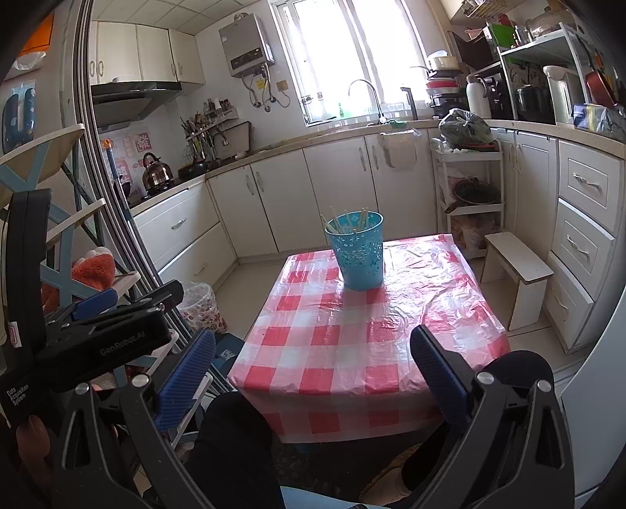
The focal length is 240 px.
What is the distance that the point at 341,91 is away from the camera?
154.9 cm

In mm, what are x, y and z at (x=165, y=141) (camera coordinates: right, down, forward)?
(-1345, -1095, 1689)

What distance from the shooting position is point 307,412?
377 millimetres

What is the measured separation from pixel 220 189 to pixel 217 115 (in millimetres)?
744

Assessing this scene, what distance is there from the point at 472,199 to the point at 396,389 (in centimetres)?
114.1

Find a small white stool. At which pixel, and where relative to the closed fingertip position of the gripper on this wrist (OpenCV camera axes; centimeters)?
(516, 274), offset (75.6, 1.0, 53.1)

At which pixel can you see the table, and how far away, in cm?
(352, 345), 43.1 cm

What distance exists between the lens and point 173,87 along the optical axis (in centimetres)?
116.3

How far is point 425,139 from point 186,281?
153.8cm

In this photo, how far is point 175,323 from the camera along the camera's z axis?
2.184ft

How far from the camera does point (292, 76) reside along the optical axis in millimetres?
1499

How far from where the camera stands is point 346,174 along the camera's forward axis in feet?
4.399

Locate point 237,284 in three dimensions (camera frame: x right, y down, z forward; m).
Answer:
(-0.535, 0.156, 1.642)

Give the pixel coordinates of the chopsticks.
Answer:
(350, 226)

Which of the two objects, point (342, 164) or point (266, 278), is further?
point (266, 278)

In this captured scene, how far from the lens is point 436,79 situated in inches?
42.00

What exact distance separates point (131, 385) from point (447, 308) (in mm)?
506

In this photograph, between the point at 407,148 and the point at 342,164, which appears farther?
the point at 342,164

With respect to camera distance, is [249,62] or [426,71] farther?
[249,62]

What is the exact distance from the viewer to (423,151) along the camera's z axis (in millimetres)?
1154
